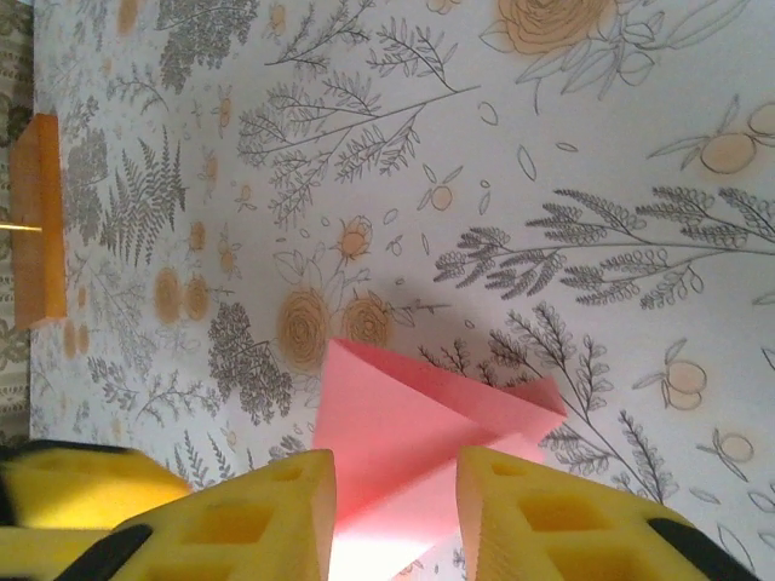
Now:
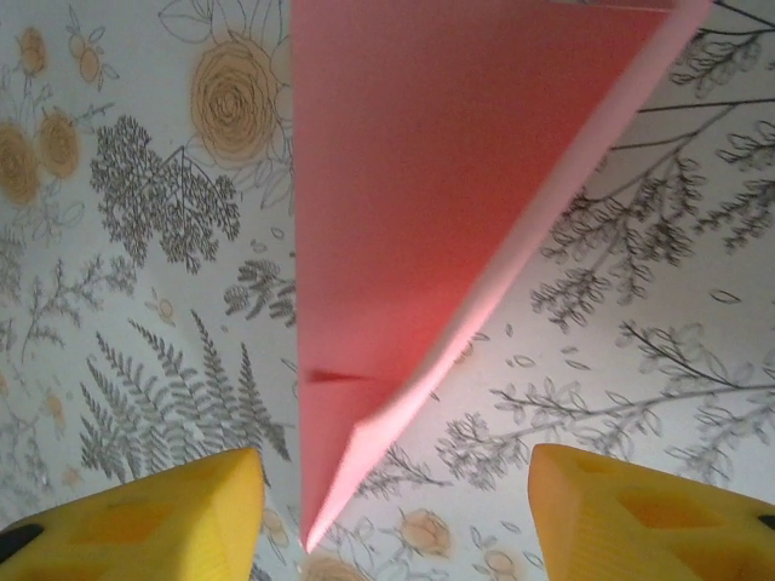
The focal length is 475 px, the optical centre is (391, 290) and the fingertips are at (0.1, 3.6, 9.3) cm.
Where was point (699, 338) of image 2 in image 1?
out of view
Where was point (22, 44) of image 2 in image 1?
[193, 229]
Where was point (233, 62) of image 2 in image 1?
[308, 306]
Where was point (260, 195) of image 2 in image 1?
[306, 397]
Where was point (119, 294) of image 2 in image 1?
[206, 413]
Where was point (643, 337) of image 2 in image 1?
out of view
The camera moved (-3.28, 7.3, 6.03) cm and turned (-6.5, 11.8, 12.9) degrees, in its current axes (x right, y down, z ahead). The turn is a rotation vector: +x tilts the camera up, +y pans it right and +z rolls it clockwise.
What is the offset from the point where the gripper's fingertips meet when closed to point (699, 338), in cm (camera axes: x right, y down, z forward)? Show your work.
Match in image 1: out of view, so can't triangulate
Depth ≈ 11.2 cm
Right of the camera ≈ 7.4 cm
Down from the camera ≈ 1.2 cm
Offset = (right, down, depth) - fingertips = (7.4, 1.2, 11.2) - (0.1, 3.6, 9.3) = (7.3, -2.4, 1.9) cm
Between the fingers? no
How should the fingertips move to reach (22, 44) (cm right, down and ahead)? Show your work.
Match in image 1: (193, 229)
Lens distortion: small
Without the rotation = (193, 229) rotated by (6.5, -11.8, -12.9) degrees = (44, 227)
Shift in y = 227 - 44 = 183 px
Pixels from centre = 227 - 290 = -63 px
Depth = (focal length * move down - pixels from centre * move ahead) / shift = (475 * 7.3 - (-63) * 6.03) / 183 = (3467.5 - (-379.89)) / 183 = 3847.39 / 183 = 21.0 cm
Right of the camera ≈ -16.5 cm
Down from the camera ≈ -11.0 cm
Offset = (right, down, depth) - fingertips = (-16.5, -11.0, 21.0) - (0.1, 3.6, 9.3) = (-16.6, -14.6, 11.7) cm
Between the fingers? no
